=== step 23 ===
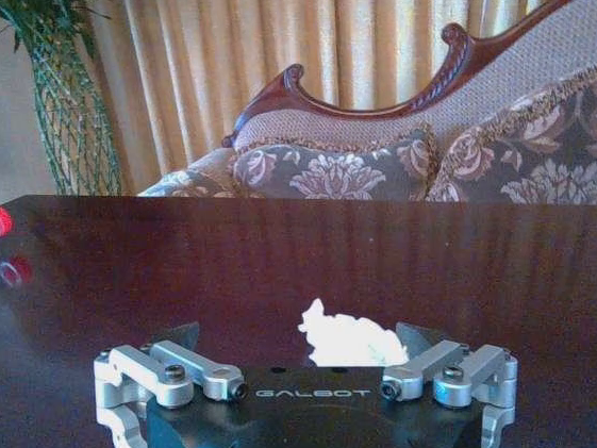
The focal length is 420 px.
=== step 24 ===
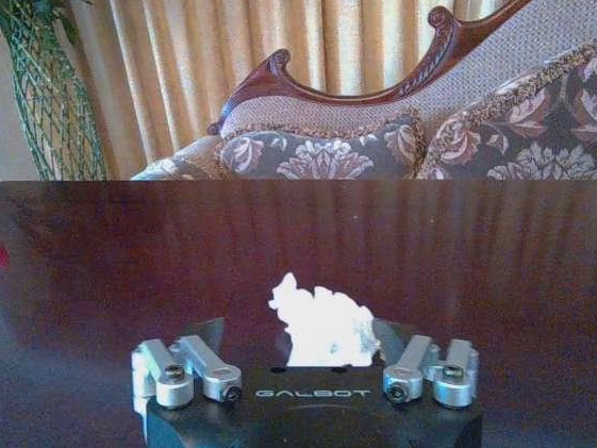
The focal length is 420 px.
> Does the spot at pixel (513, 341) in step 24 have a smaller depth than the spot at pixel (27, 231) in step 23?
yes
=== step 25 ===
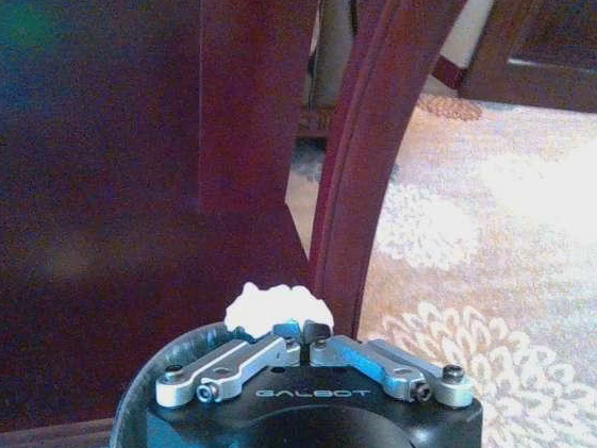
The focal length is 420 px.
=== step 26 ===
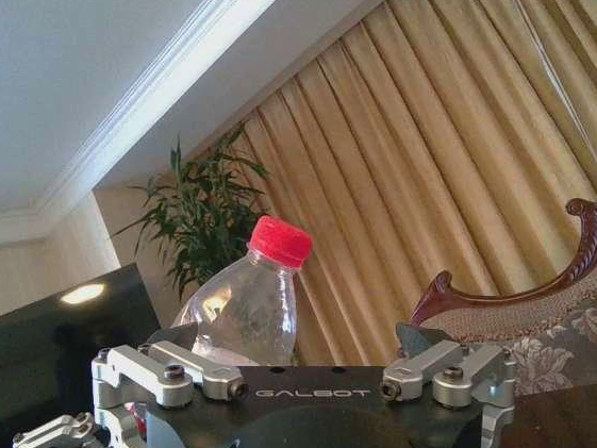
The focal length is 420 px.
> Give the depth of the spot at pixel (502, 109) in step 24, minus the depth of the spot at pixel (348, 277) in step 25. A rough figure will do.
735mm
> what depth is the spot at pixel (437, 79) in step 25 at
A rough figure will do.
1916mm
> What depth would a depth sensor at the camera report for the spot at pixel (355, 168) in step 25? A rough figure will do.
422mm
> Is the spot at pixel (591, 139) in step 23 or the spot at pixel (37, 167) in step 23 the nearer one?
the spot at pixel (591, 139) in step 23
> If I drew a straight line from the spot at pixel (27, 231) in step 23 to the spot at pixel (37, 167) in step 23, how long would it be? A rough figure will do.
2425mm
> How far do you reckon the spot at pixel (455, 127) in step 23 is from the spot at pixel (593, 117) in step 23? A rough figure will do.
391mm
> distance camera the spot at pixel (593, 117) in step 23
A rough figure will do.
1152mm
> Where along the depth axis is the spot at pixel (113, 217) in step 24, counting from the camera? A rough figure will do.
440mm
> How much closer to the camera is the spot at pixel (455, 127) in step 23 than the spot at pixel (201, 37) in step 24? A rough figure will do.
698mm
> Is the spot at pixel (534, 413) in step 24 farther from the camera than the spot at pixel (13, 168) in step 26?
no
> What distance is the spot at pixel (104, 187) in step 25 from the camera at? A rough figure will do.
701mm
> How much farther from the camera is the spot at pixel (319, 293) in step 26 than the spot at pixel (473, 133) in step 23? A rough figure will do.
1512mm
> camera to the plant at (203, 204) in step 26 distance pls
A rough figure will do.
2265mm
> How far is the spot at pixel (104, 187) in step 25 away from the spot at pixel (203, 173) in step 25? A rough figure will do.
175mm
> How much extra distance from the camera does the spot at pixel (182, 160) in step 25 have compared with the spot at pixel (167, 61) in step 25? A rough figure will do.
101mm
